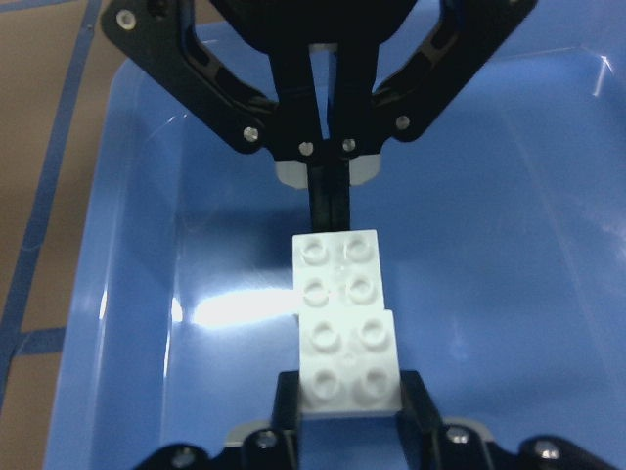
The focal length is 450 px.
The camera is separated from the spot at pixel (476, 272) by 17.8 cm.
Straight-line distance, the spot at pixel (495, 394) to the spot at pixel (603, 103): 14.9 cm.
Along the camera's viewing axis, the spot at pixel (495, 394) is 15.6 cm out.
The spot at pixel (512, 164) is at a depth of 20.1 cm.
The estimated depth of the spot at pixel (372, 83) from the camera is 13.9 cm.
